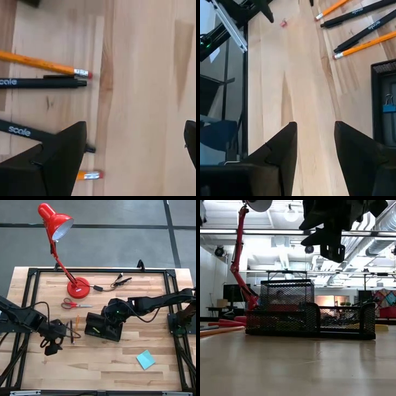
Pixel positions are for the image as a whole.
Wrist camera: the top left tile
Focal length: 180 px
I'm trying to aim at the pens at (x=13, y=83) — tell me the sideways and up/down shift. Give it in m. left by 0.111 m; up by 0.014 m
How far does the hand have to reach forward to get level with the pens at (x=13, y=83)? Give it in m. 0.060 m
